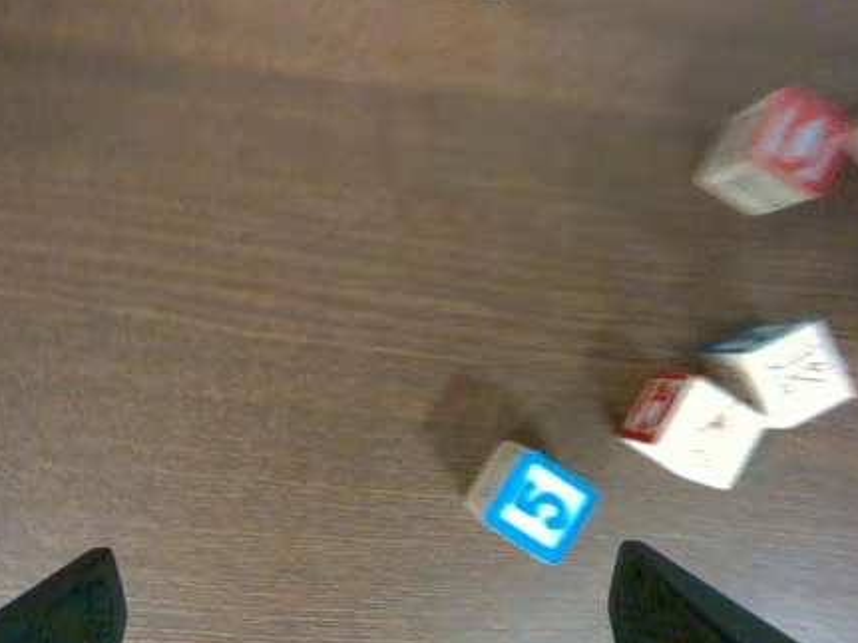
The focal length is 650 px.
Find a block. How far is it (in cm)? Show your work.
Location: (532, 500)
Endpoints: (506, 539), (555, 464)
Size in the image = √((555 − 506)² + (539 − 464)²) = 90 px
True size ≈ 3.1 cm
Depth = focal length × true size / size in the image = 650 × 3.1 / 90 = 22.4 cm
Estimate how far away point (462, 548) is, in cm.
24.9
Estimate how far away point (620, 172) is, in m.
0.256
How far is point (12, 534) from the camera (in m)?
0.237
